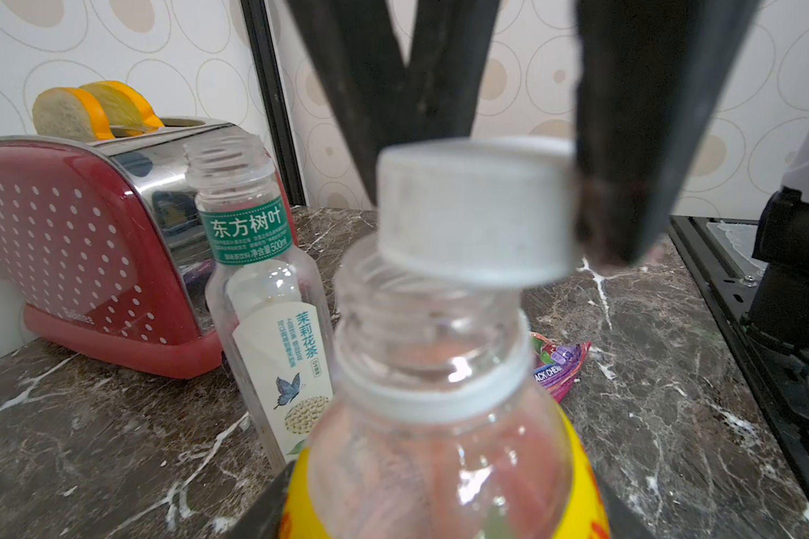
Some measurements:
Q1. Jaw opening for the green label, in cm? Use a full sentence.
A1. Side to side, the width of the green label is about 2.6 cm.

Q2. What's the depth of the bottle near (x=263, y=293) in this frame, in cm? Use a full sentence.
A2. Measured from the camera, the bottle near (x=263, y=293) is 19.2 cm away.

